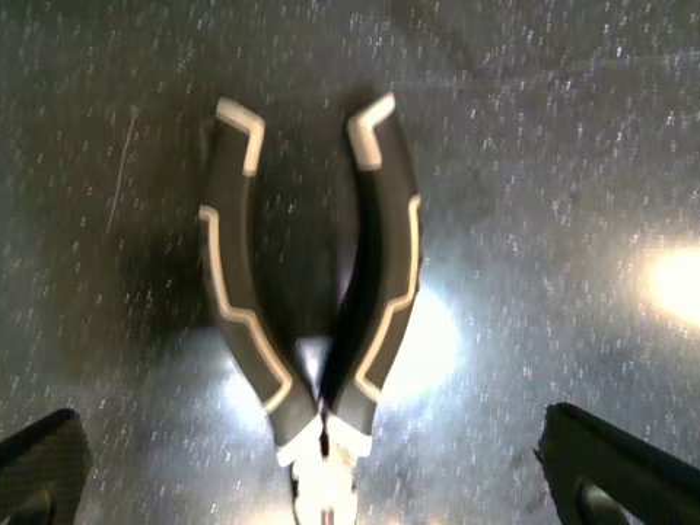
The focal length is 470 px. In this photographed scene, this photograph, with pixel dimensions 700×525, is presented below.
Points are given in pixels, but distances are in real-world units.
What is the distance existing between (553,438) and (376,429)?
67 mm

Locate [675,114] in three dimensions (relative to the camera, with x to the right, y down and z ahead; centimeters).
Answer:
(9.6, -4.4, 15.0)

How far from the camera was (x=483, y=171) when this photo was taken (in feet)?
0.460

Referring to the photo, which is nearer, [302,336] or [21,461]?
[21,461]

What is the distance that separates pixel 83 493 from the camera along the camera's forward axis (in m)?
0.133

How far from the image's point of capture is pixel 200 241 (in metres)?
0.115

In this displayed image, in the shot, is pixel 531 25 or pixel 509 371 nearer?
pixel 531 25

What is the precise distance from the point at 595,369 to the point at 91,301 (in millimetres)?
158

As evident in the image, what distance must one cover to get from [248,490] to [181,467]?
0.074 feet

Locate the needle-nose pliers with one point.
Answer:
(379,315)

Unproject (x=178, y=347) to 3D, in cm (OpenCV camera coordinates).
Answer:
(-4.9, 2.4, 13.1)

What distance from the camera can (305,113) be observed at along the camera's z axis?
12.6cm

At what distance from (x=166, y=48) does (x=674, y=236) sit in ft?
0.528

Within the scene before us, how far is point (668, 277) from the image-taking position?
16.2 centimetres

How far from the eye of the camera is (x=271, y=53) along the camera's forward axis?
0.120 metres

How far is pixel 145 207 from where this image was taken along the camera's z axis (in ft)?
0.397

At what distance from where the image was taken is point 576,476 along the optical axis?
8.4 cm

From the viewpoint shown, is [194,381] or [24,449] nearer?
[24,449]
